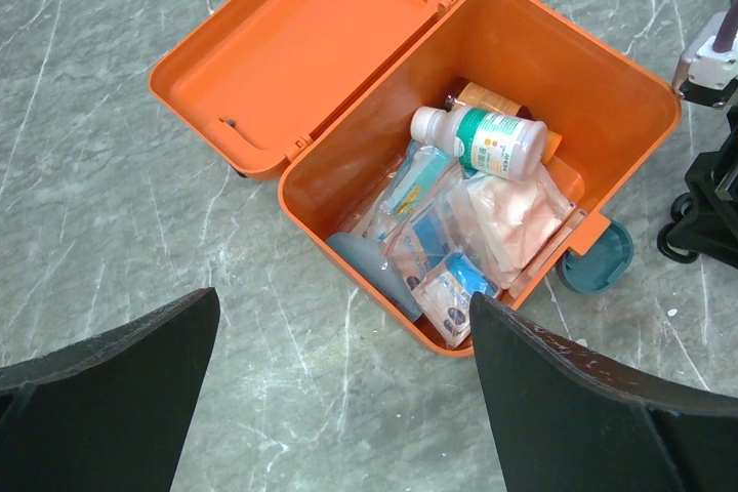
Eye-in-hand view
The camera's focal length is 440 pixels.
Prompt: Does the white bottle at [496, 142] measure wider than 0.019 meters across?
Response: yes

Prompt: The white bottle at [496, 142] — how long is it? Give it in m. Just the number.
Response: 0.102

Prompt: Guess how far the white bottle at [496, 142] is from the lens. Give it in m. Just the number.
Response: 0.314

